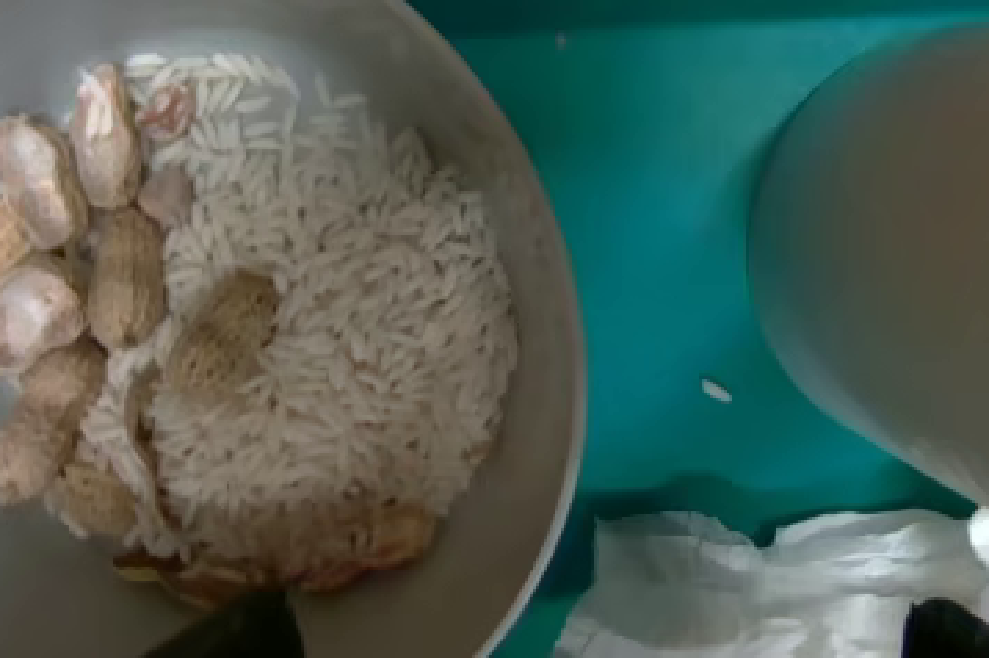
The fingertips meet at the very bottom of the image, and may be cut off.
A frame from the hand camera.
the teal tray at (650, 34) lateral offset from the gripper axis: 9 mm right.
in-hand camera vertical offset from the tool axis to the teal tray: 49 mm up.
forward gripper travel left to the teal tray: 84 mm.
